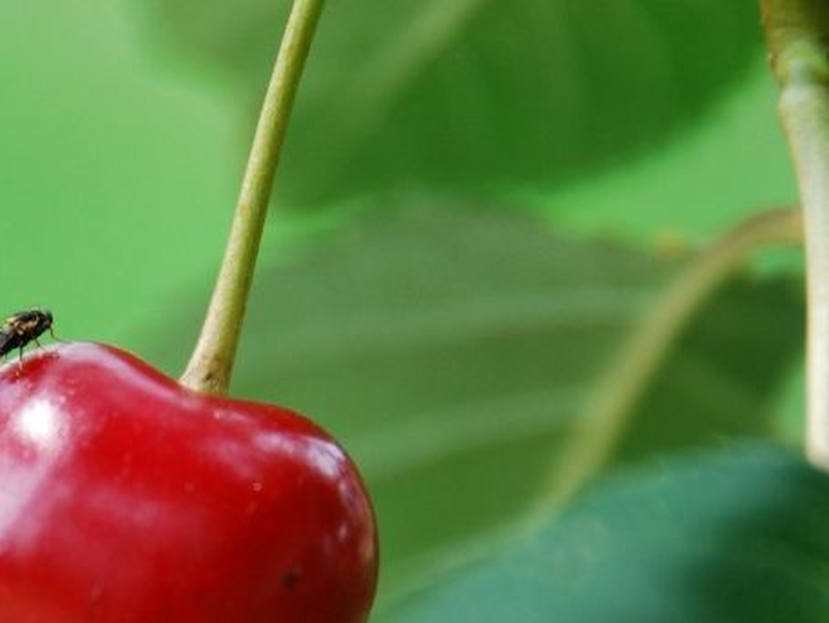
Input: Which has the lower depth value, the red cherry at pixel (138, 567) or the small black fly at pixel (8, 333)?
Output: The red cherry
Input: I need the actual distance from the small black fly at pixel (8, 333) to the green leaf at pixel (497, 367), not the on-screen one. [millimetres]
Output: 48 millimetres
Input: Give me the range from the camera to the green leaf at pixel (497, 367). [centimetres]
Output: 20.0 centimetres
